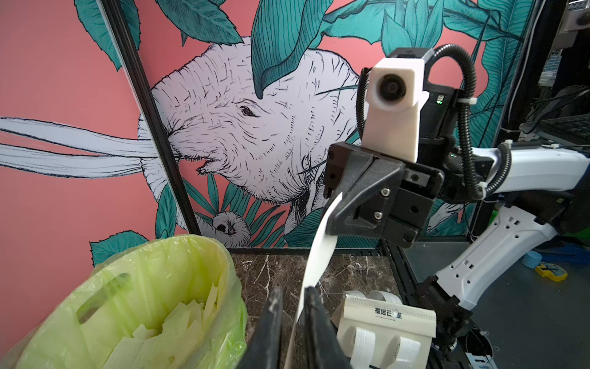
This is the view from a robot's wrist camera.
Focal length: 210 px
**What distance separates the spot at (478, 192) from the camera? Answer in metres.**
About 0.241 m

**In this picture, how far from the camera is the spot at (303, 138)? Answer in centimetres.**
About 63.4 cm

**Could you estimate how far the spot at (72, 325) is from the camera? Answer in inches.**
About 12.6 in

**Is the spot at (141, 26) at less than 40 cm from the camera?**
Nope

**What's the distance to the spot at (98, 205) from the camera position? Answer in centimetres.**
About 52.1 cm

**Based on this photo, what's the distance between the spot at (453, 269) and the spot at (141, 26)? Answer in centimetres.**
About 94.9 cm

